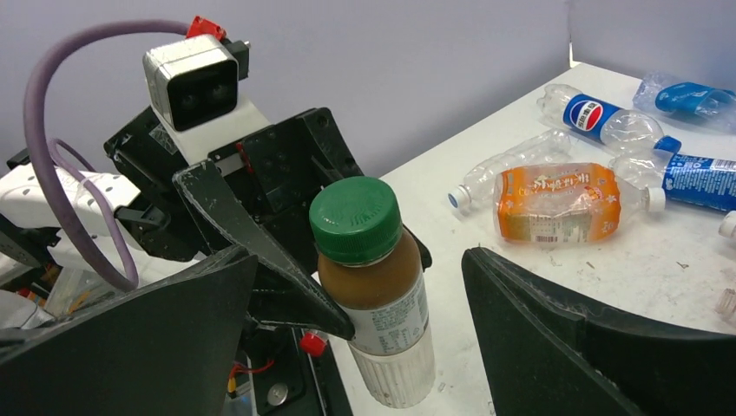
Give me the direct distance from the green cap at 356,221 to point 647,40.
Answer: 0.746 metres
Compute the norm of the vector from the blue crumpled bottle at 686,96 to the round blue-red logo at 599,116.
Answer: 0.117 metres
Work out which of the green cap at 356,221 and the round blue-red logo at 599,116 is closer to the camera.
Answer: the green cap
